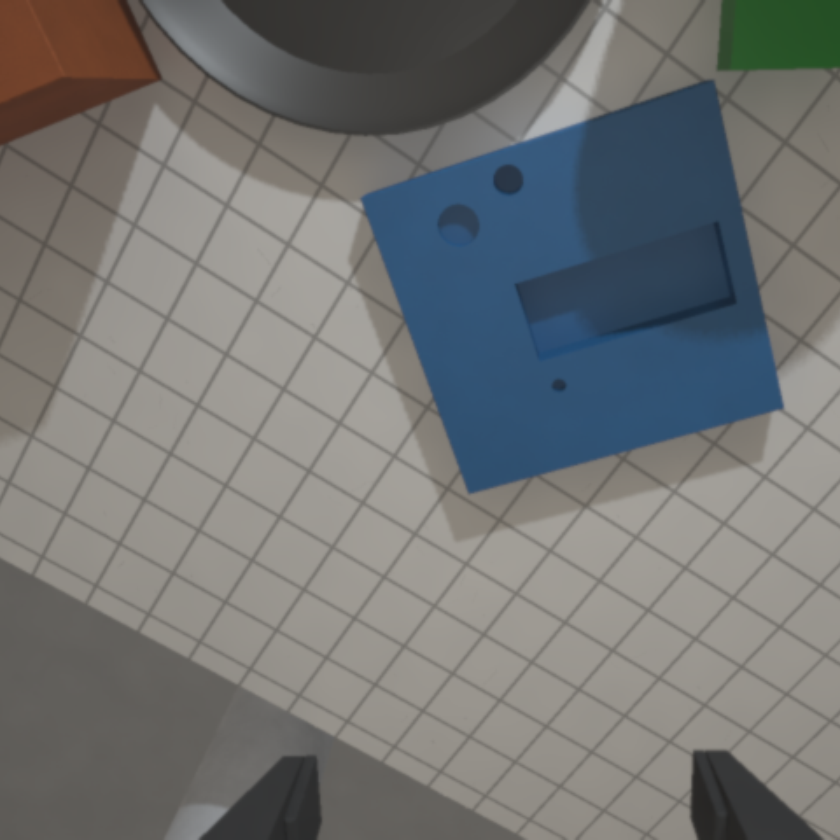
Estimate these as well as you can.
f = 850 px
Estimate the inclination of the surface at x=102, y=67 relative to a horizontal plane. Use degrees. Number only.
90
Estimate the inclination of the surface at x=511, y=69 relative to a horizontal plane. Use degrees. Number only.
34
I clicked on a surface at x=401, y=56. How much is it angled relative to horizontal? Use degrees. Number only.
0
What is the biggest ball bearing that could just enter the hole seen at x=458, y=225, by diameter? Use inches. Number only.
0.7
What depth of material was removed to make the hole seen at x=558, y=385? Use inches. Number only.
0.2
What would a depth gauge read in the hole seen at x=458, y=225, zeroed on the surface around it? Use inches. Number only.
0.2
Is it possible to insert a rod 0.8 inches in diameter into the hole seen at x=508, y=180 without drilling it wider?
No
